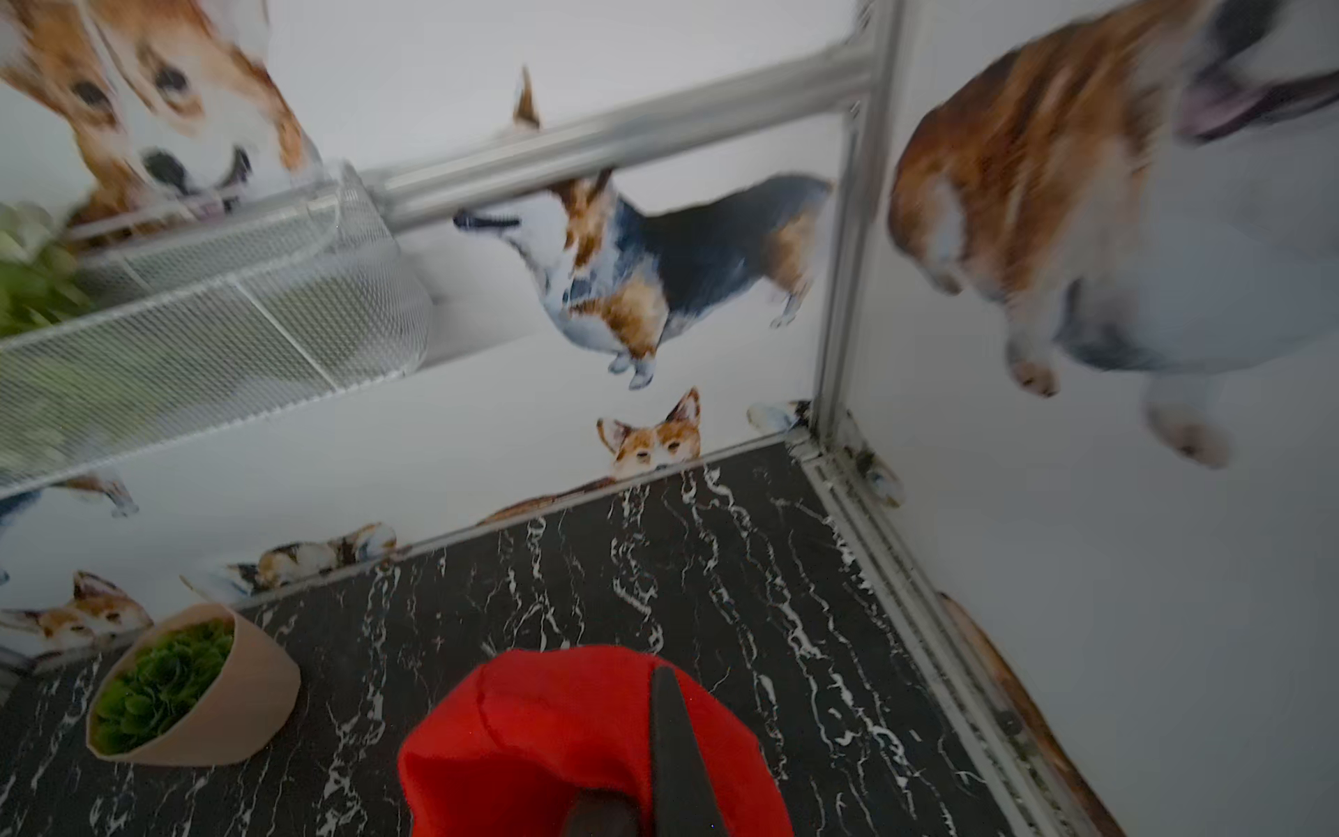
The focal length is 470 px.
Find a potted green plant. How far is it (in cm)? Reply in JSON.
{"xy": [197, 695], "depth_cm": 46.3}
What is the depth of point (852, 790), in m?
0.073
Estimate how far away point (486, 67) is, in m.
0.341
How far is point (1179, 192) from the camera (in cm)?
23.6
